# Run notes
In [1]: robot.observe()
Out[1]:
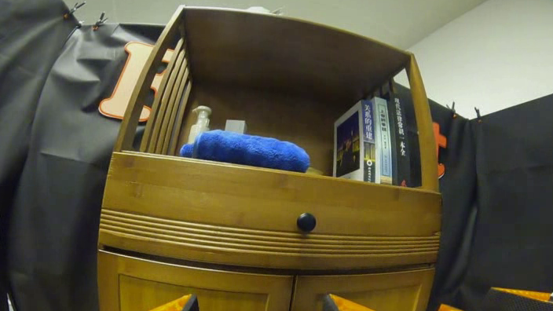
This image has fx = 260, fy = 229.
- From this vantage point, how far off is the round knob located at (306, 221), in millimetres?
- 300 millimetres
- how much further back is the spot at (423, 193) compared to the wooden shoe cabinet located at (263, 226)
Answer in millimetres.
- 62 millimetres
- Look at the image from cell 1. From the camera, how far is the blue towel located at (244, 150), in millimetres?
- 353 millimetres
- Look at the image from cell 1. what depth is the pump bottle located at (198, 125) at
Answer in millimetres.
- 584 millimetres
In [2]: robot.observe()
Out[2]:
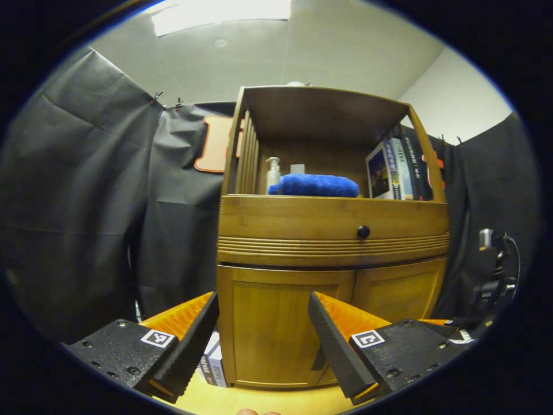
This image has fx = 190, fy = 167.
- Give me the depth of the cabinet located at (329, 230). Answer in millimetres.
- 319 millimetres
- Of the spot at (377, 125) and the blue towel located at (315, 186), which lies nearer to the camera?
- the blue towel located at (315, 186)
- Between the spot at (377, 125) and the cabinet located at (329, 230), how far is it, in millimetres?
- 559 millimetres
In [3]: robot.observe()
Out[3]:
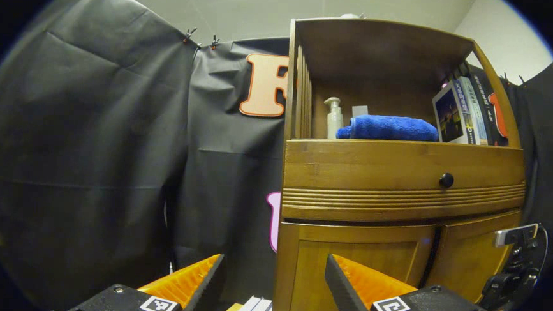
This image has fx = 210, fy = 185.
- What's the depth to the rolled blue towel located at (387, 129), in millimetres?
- 323 millimetres
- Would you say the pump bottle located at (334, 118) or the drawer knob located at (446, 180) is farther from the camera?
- the pump bottle
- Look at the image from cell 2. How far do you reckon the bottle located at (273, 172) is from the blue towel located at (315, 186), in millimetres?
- 278 millimetres
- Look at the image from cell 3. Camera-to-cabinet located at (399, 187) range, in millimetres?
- 274 millimetres
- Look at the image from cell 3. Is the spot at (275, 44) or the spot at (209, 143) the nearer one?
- the spot at (209, 143)
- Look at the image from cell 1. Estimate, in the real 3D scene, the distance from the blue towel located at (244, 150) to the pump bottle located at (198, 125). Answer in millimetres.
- 281 millimetres
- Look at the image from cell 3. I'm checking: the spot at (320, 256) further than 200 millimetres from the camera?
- yes
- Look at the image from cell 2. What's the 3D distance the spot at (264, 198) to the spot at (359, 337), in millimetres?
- 295 millimetres
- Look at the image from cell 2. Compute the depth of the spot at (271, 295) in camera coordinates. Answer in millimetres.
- 313 millimetres
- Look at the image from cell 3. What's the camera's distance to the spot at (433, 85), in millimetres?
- 576 millimetres
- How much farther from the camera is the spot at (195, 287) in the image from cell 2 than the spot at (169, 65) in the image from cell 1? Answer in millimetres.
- 83 millimetres
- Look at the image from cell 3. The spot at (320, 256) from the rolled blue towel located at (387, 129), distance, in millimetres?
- 279 millimetres
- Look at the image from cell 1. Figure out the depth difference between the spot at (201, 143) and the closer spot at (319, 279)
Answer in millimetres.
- 56 millimetres
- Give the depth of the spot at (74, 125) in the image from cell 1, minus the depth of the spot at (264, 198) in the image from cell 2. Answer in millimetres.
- 204 millimetres
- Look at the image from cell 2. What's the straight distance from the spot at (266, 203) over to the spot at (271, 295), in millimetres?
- 201 millimetres
